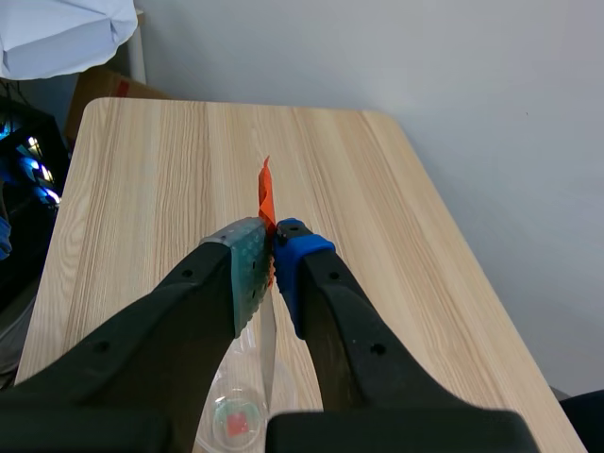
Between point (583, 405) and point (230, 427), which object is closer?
point (230, 427)

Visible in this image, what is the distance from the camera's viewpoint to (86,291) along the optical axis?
427 mm

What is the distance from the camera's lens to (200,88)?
961 mm

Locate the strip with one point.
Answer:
[266, 354]

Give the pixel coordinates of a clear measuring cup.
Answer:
(237, 415)

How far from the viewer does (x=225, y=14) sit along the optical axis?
0.800 m

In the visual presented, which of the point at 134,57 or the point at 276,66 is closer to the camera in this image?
the point at 276,66

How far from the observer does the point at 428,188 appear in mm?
670

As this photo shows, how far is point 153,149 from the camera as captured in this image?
594 mm

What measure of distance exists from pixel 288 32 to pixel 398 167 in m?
0.374

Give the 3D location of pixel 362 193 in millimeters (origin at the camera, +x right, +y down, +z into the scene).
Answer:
(93, -52, 626)

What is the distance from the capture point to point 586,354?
1012 mm

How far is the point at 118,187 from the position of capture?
53.2cm

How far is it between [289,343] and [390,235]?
24.0cm

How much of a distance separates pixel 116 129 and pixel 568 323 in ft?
3.765

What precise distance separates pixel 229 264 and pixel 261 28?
2.678 ft

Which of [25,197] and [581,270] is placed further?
[25,197]

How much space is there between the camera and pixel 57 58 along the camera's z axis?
2.091 feet

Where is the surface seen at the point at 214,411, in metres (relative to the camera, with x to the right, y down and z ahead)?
(-0.094, 0.190, 0.372)
